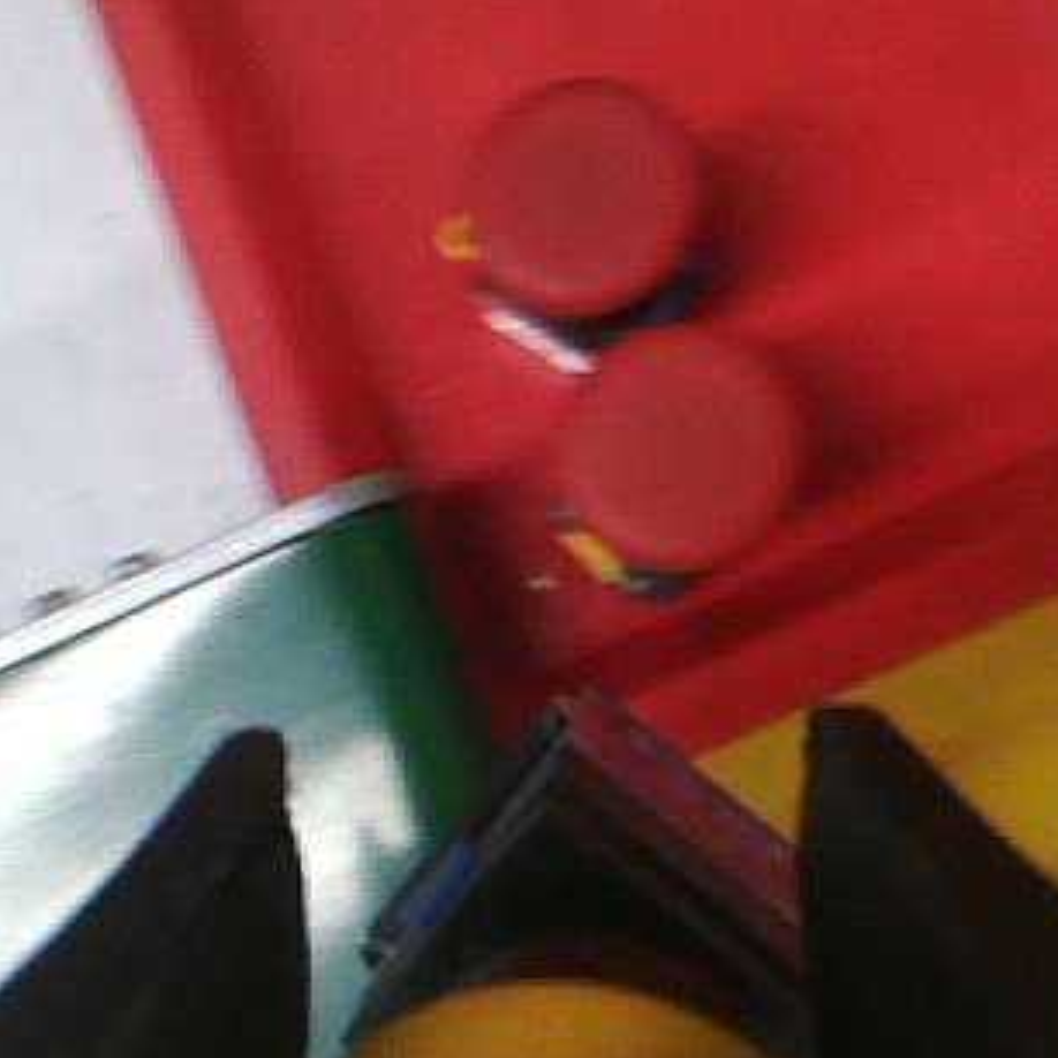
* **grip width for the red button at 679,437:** 35 millimetres
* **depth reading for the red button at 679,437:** 257 millimetres
